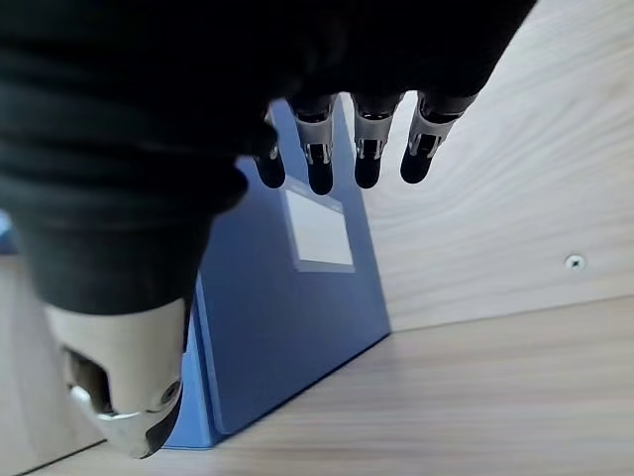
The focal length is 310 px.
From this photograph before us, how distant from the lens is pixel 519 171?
292 millimetres

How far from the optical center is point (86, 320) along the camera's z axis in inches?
2.62

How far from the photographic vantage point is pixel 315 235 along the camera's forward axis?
257mm

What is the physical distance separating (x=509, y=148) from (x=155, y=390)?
1.127 ft

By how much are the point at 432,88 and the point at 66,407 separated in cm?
18.2

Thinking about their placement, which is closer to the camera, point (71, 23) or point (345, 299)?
point (71, 23)

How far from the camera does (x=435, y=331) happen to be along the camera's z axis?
28.2 centimetres

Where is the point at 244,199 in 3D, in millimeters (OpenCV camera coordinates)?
(-36, -33, 190)

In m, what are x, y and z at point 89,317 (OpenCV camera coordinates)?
(-0.045, 0.014, 0.066)

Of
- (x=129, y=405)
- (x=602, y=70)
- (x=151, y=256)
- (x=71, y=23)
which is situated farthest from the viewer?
(x=602, y=70)

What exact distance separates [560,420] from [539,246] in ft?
0.846

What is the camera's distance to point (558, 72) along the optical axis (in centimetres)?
27.7

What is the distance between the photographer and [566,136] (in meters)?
0.277

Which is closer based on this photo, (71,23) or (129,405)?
(71,23)

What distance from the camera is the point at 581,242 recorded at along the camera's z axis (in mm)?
273

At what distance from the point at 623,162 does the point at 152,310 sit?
0.371m

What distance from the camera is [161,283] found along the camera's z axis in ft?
0.223

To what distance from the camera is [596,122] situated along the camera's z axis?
0.878 feet

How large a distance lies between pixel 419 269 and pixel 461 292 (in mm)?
45

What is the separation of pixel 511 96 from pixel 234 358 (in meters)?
0.334

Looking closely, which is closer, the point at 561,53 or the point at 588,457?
the point at 588,457

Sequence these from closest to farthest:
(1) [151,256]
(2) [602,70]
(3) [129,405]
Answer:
(1) [151,256]
(3) [129,405]
(2) [602,70]

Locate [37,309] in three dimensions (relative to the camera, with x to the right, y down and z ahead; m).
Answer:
(-0.105, 0.022, 0.123)
